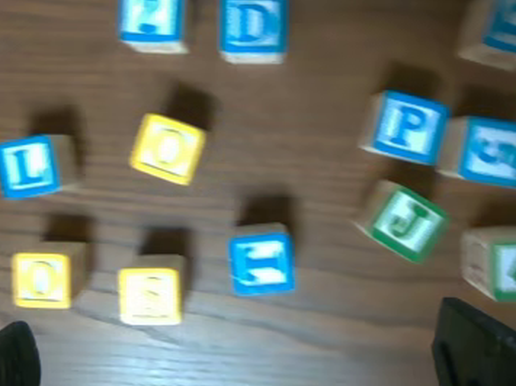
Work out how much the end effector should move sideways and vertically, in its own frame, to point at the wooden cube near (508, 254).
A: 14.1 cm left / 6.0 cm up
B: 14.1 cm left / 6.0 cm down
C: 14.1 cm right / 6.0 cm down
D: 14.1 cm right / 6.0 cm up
C
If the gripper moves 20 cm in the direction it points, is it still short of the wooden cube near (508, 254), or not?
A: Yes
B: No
B
